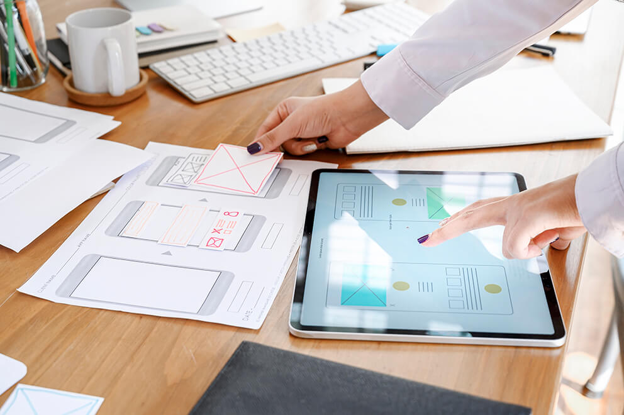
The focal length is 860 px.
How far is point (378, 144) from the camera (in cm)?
112.8
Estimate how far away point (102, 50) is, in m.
1.179
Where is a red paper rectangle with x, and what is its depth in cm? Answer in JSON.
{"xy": [238, 170], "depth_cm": 108.3}
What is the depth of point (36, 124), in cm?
115.5
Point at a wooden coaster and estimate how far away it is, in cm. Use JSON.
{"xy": [105, 95], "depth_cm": 121.6}
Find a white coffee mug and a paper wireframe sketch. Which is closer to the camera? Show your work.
White coffee mug: pixel (102, 50), depth ~ 117.9 cm
Paper wireframe sketch: pixel (197, 248), depth ~ 96.2 cm
Depths: 96.2 < 117.9
Answer: paper wireframe sketch
